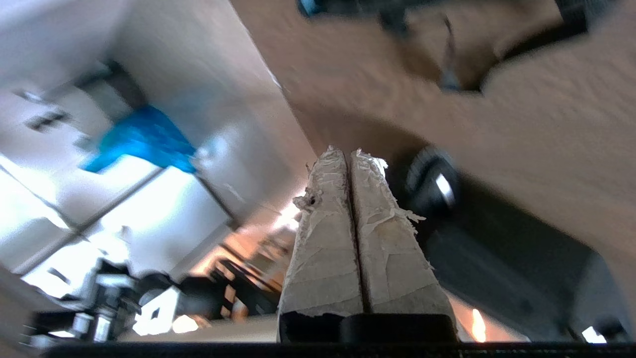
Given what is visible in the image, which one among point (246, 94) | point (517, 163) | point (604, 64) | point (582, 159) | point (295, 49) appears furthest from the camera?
point (246, 94)

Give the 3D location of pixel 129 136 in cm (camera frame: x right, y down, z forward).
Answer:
(-139.6, -33.6, 234.7)

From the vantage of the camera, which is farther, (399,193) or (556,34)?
(399,193)

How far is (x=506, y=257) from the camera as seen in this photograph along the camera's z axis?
0.400 m

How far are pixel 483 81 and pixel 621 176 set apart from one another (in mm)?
202

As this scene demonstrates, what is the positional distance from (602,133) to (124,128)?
8.729 feet

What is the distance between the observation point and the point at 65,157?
7.655 feet

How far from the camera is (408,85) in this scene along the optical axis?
52.6 cm

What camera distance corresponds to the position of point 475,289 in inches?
14.03

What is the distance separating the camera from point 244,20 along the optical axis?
28.33 inches

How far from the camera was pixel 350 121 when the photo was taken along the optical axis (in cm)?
69.7

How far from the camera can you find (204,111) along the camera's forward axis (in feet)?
4.394

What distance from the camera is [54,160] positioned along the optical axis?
7.554 feet

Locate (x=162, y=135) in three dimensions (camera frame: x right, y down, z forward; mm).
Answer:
(-1175, -346, 2395)

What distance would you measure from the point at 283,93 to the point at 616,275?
737 millimetres

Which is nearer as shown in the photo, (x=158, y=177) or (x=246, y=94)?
(x=246, y=94)

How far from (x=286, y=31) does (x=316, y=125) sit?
23.5 centimetres

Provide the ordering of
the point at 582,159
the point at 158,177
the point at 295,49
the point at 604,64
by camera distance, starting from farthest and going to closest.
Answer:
the point at 158,177
the point at 295,49
the point at 582,159
the point at 604,64

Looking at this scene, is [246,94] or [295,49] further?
[246,94]

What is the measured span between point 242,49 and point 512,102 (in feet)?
2.092

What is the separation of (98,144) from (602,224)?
2.837 meters

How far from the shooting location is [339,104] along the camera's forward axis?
26.85 inches

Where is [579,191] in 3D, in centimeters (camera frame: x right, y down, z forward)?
(36.4, 1.2, 44.0)
